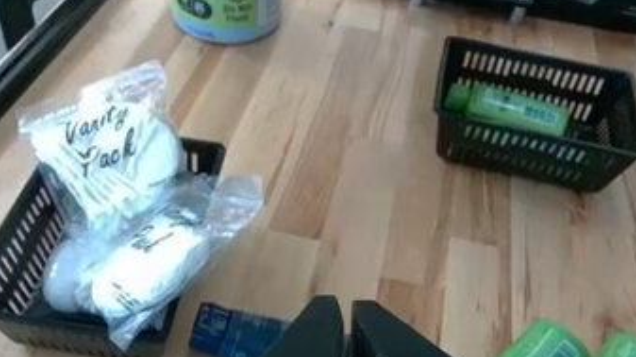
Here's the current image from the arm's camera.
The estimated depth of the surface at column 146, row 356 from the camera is 33.1cm.
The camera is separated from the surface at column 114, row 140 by 36.7cm.
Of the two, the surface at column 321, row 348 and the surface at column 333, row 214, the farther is the surface at column 333, row 214.
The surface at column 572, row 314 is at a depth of 40.4cm.
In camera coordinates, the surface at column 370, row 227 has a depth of 44.4cm.
